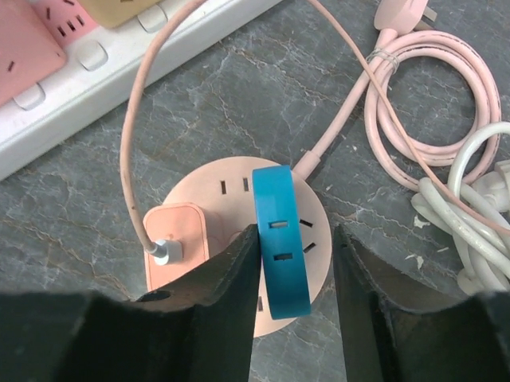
If the gripper closed right now aiming at the white power strip near (9, 137), on which side of the gripper, from the camera's view, would the white power strip near (9, 137) be left behind, right or left?
a. left
b. right
Answer: a.
If an object sitting exactly at the photo's centre swapped places with the white power strip near (9, 137), which way would the white power strip near (9, 137) move, right or left?
a. left
b. right
Answer: b.
